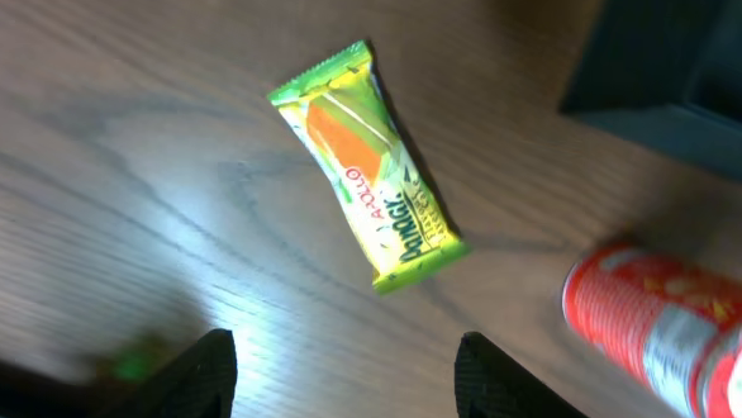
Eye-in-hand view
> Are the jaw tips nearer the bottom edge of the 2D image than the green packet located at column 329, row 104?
Yes
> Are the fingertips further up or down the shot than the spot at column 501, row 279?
Down
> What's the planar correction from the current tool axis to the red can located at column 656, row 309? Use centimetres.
14.6 cm right; 5.3 cm down
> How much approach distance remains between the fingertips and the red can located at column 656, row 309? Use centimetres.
About 7.7 cm
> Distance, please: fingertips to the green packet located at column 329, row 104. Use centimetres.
About 14.3 cm
